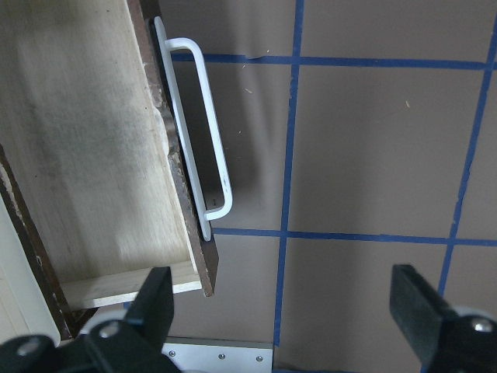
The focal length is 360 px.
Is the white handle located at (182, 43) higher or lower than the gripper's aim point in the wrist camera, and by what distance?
126mm up
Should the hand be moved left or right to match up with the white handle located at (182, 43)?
left
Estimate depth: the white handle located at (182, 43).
312mm
